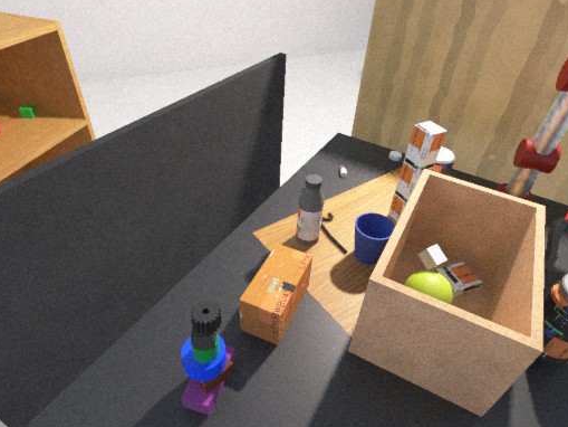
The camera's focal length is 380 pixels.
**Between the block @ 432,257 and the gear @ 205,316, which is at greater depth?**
the block

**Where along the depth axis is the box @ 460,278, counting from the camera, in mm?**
671 millimeters

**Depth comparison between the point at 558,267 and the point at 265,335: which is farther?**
the point at 558,267

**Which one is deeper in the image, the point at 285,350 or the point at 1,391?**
the point at 1,391

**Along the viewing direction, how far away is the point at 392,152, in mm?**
1030 millimeters

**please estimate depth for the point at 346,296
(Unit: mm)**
658 millimeters

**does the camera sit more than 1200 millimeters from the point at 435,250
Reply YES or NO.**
NO

